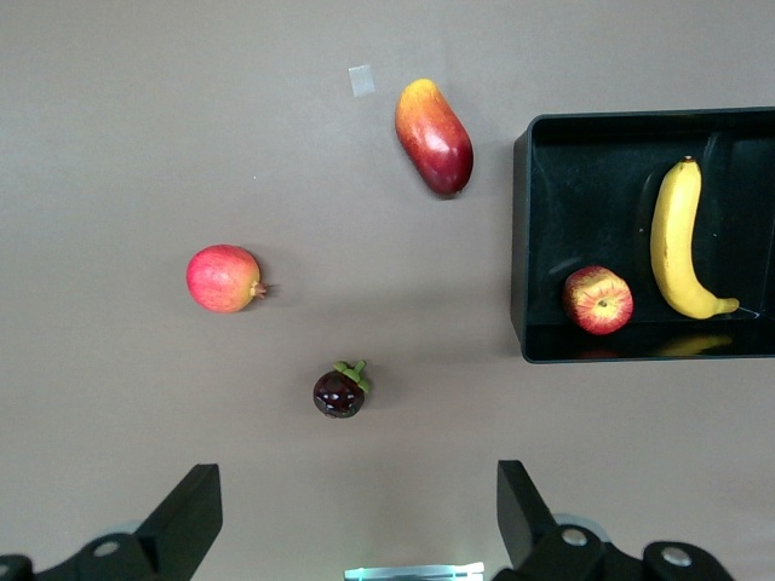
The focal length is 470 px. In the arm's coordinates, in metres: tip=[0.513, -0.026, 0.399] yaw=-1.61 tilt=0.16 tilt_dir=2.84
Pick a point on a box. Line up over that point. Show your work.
Box: at (545, 231)
Going straight down, the gripper lands at: (396, 265)
Error right in the image ≈ 0.175 m
Error up in the image ≈ 0.037 m
Image right, in the arm's axes = (cos(yaw), sin(yaw)) = (cos(-1.61), sin(-1.61)) = (-0.039, -0.999)
Image up, in the arm's axes = (-sin(yaw), cos(yaw)) = (0.999, -0.039)
Move = error right × image right + error up × image up = 0.175 × (-0.039, -0.999) + 0.037 × (0.999, -0.039) = (0.030, -0.176) m
New position = tip + move = (0.513, -0.026) + (0.030, -0.176) = (0.543, -0.202) m
Distance to move = √(0.030² + (-0.176)²) = 0.179 m
Lined up to begin with (within 0.02 m)? 0.179 ≥ 0.02, so no
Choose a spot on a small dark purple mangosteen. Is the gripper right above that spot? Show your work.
Small dark purple mangosteen: at (340, 391)
Going straight down, the gripper lands at: (396, 265)
Error right in the image ≈ -0.064 m
Error up in the image ≈ -0.135 m
Image right, in the arm's axes = (cos(yaw), sin(yaw)) = (cos(-1.61), sin(-1.61)) = (-0.039, -0.999)
Image up, in the arm's axes = (-sin(yaw), cos(yaw)) = (0.999, -0.039)
Move = error right × image right + error up × image up = -0.064 × (-0.039, -0.999) + (-0.135) × (0.999, -0.039) = (-0.132, 0.069) m
New position = tip + move = (0.513, -0.026) + (-0.132, 0.069) = (0.381, 0.043) m
Distance to move = √((-0.132)² + 0.069²) = 0.149 m
Lined up (within 0.02 m)? 0.149 ≥ 0.02, so no
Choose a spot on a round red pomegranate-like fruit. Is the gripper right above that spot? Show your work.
Round red pomegranate-like fruit: at (224, 279)
Going straight down, the gripper lands at: (396, 265)
Error right in the image ≈ -0.182 m
Error up in the image ≈ 0.000 m
Image right, in the arm's axes = (cos(yaw), sin(yaw)) = (cos(-1.61), sin(-1.61)) = (-0.039, -0.999)
Image up, in the arm's axes = (-sin(yaw), cos(yaw)) = (0.999, -0.039)
Move = error right × image right + error up × image up = -0.182 × (-0.039, -0.999) + 0.000 × (0.999, -0.039) = (0.007, 0.182) m
New position = tip + move = (0.513, -0.026) + (0.007, 0.182) = (0.520, 0.156) m
Distance to move = √(0.007² + 0.182²) = 0.182 m
Lined up (within 0.02 m)? 0.182 ≥ 0.02, so no
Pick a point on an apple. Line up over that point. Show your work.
Apple: at (597, 300)
Going straight down, the gripper lands at: (396, 265)
Error right in the image ≈ 0.216 m
Error up in the image ≈ -0.031 m
Image right, in the arm's axes = (cos(yaw), sin(yaw)) = (cos(-1.61), sin(-1.61)) = (-0.039, -0.999)
Image up, in the arm's axes = (-sin(yaw), cos(yaw)) = (0.999, -0.039)
Move = error right × image right + error up × image up = 0.216 × (-0.039, -0.999) + (-0.031) × (0.999, -0.039) = (-0.039, -0.215) m
New position = tip + move = (0.513, -0.026) + (-0.039, -0.215) = (0.474, -0.241) m
Distance to move = √((-0.039)² + (-0.215)²) = 0.219 m
Lined up to begin with (within 0.02 m)? 0.219 ≥ 0.02, so no
